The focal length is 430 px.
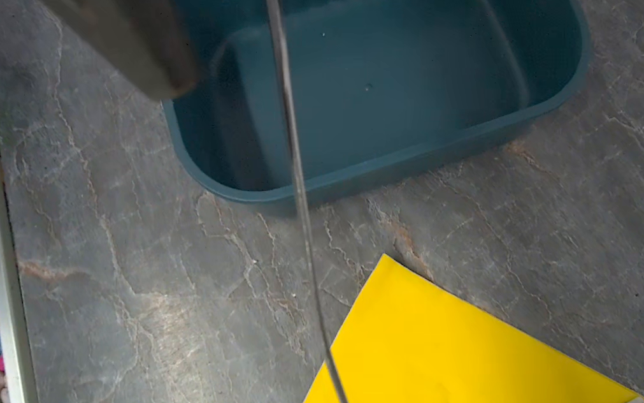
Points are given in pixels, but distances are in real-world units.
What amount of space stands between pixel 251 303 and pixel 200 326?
3.4 cm

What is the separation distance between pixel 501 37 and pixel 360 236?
6.89 inches

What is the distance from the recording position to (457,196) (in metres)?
0.286

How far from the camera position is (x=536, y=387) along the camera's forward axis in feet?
0.793

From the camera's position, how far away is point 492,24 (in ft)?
1.046

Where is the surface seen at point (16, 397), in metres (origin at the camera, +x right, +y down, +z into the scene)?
(-0.184, 0.114, 0.280)

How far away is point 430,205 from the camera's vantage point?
28.6cm

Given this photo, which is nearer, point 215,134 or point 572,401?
point 572,401

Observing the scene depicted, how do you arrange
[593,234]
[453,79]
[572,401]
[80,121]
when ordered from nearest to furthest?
[572,401] < [593,234] < [453,79] < [80,121]

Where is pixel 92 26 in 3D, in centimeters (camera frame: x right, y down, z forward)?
(-3.3, -2.4, 6.9)

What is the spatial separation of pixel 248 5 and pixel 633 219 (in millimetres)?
302

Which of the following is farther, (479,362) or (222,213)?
(222,213)

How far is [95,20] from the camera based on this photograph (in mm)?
69

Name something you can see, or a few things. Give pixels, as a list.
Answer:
- spoon [290, 129]
- teal tray [413, 169]

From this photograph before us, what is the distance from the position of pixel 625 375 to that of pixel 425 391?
12.4 cm

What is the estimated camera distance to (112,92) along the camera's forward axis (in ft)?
1.115

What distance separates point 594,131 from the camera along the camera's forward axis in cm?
29.0

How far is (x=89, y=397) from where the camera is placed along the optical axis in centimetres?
27.4
